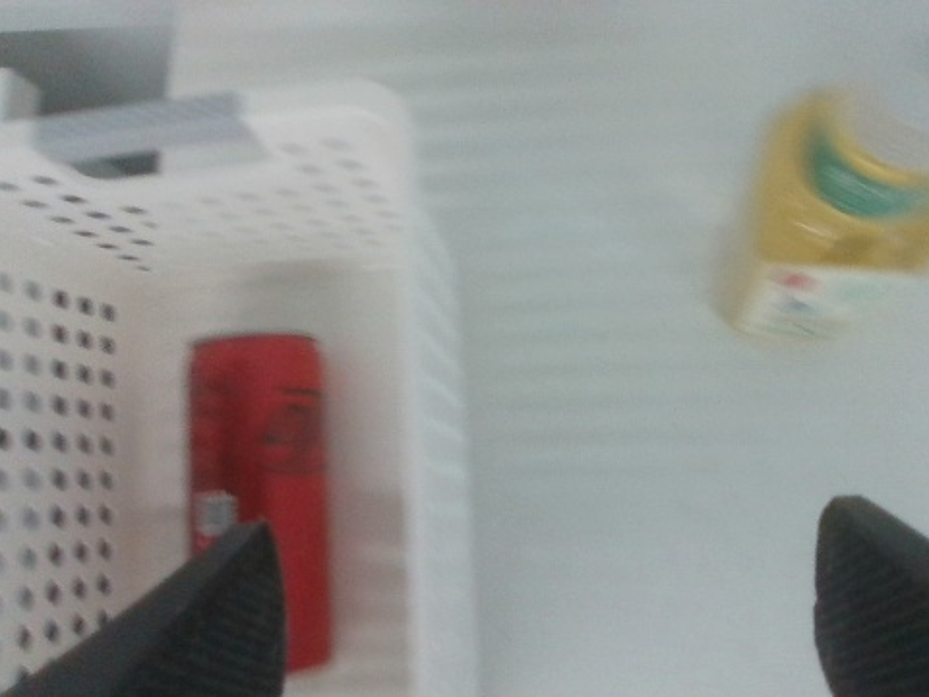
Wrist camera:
Left or right of the claw is the white basket near (82, 272)?
A. left
B. right
A
Distance the end effector must still advance to come level with the red can near (254, 374)?
A. 22.4 centimeters
B. 40.7 centimeters
A
How much should the claw move across and up or down to aim at the bottle near (862, 181)?
A. right by 8.0 centimeters; up by 2.8 centimeters
B. right by 8.0 centimeters; down by 2.8 centimeters
C. left by 8.0 centimeters; up by 2.8 centimeters
D. left by 8.0 centimeters; down by 2.8 centimeters
A
Estimate the distance between the camera and the bottle near (862, 181).
A. 39.9 centimeters
B. 12.6 centimeters
C. 7.1 centimeters
D. 22.5 centimeters
D
